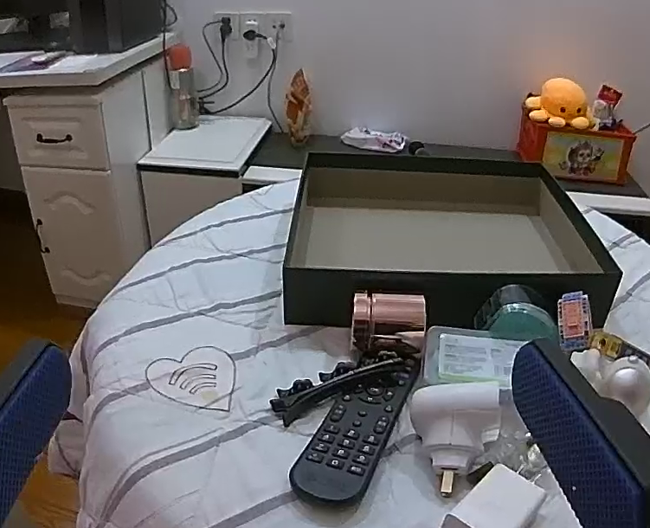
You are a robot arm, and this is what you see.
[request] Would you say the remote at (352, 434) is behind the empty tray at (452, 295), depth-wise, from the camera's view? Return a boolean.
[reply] False
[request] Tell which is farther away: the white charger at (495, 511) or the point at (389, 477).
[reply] The point at (389, 477).
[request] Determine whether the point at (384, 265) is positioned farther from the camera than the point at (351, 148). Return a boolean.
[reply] False
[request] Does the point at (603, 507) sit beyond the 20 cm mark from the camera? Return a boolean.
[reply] False
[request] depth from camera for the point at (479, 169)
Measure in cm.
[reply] Roughly 59.4 cm.
